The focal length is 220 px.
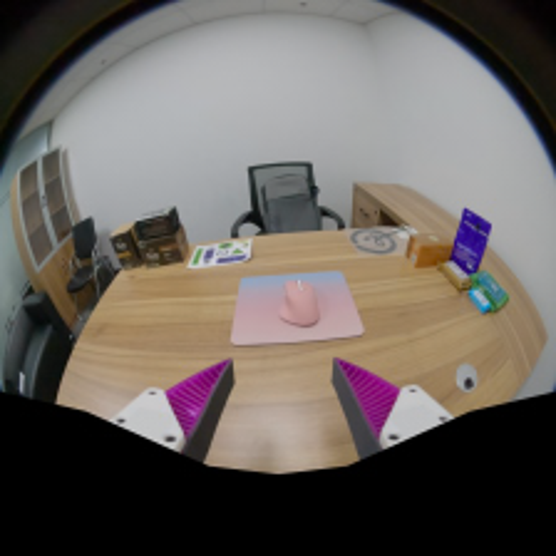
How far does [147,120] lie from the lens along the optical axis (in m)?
1.203

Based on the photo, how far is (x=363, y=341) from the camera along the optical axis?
0.379 metres

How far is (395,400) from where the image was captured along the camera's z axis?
0.083 m

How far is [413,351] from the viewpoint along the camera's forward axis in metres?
0.341

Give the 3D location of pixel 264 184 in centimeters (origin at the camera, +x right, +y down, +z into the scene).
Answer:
(-8.5, -55.8, 122.9)

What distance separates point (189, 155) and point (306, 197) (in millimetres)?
1069

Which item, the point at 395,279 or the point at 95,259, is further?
the point at 95,259

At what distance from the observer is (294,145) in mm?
1501

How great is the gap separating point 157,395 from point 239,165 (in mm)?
1803

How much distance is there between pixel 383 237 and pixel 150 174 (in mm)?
1894

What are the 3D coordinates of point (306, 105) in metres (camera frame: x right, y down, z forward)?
(0.220, -1.344, 1.285)

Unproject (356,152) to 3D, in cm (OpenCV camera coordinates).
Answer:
(65.6, -105.2, 152.8)

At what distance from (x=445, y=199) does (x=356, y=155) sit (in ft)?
2.910

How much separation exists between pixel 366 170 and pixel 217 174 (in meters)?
1.278

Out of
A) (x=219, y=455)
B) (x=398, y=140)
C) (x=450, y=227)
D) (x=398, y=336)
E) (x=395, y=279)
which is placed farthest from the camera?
(x=398, y=140)

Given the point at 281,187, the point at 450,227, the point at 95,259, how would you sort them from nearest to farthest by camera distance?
the point at 450,227
the point at 281,187
the point at 95,259

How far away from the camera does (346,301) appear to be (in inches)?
18.27

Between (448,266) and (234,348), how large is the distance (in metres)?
0.616

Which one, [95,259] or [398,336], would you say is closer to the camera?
[398,336]

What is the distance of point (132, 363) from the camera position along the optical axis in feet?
1.170

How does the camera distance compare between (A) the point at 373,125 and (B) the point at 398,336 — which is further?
(A) the point at 373,125

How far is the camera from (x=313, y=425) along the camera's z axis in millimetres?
264

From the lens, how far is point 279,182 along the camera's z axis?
1240 mm
